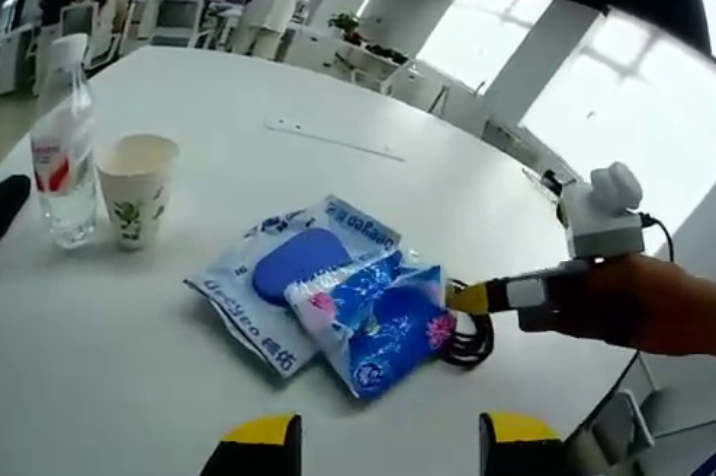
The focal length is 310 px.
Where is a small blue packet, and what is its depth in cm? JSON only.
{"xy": [376, 317], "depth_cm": 24.5}
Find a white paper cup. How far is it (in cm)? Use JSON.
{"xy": [147, 154], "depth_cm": 17.2}
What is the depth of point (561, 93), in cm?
213.8
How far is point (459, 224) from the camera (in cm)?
51.0
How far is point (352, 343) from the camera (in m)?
0.223
